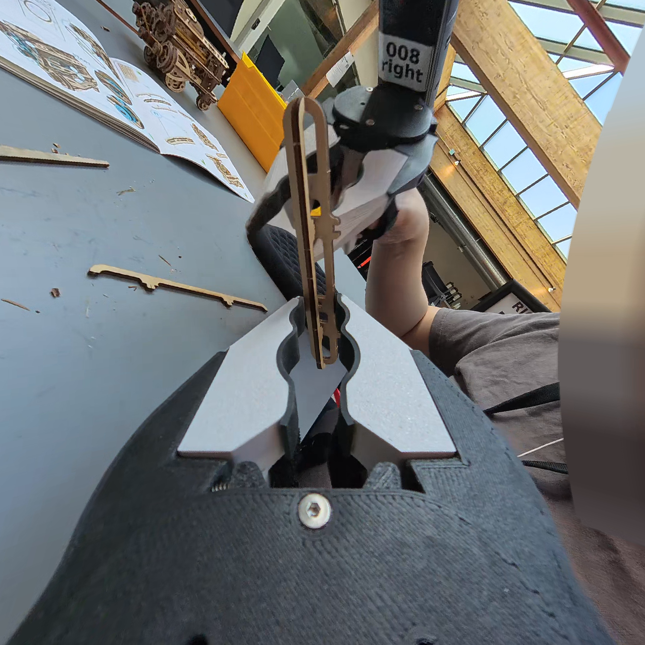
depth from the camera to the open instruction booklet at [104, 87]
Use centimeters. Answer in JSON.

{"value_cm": 22.8}

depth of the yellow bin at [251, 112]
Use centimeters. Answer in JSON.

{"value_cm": 52.4}

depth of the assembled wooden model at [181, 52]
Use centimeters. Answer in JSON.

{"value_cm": 35.8}

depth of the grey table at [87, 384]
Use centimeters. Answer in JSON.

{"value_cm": 10.8}

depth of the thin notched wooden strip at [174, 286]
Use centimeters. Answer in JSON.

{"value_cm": 17.1}

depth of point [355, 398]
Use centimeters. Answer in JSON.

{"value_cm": 7.7}

